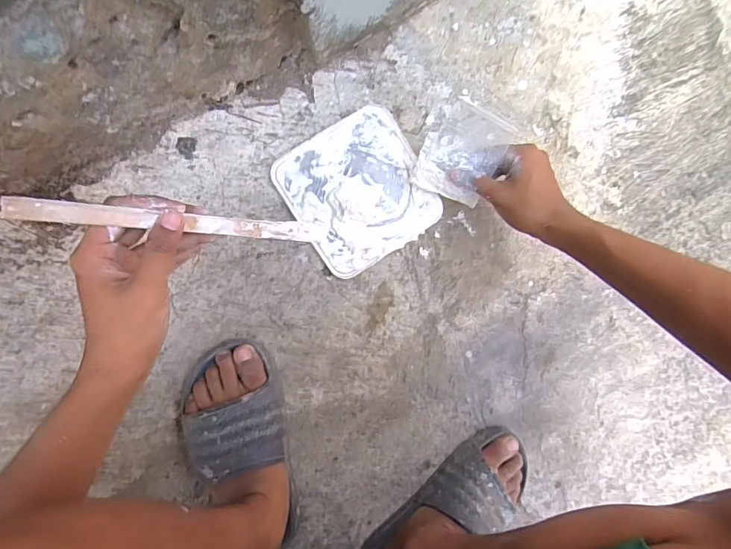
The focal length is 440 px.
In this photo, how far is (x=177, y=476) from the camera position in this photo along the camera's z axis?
508mm

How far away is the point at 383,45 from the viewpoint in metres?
0.527

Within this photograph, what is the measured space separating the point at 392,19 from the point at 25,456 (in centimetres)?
53.1

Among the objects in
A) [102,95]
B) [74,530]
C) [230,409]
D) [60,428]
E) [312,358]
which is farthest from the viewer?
[312,358]

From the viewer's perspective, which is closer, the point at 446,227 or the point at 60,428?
the point at 60,428

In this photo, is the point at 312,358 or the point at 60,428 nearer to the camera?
the point at 60,428

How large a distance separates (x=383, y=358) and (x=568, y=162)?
36.5 cm

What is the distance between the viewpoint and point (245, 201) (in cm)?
50.9

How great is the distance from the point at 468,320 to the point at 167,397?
37.1 centimetres

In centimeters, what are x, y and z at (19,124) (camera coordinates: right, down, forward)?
(-30.4, -13.2, 38.7)

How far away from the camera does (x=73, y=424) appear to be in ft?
0.959

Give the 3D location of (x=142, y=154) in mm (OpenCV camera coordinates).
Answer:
(-247, -133, 487)

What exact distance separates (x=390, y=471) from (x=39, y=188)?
1.708ft

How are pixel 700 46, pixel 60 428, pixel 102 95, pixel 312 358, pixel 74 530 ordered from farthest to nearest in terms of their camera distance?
pixel 700 46 > pixel 312 358 > pixel 102 95 > pixel 60 428 > pixel 74 530

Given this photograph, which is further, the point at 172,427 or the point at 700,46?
the point at 700,46

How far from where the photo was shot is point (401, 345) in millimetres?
546

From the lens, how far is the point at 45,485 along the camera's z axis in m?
0.285

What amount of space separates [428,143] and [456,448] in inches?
15.23

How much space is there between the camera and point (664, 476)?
0.652m

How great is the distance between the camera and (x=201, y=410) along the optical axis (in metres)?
0.467

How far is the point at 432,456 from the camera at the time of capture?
0.573 meters

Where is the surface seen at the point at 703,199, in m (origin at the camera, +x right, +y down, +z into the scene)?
(0.503, -0.112, 0.655)

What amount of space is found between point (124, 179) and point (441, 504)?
0.524m
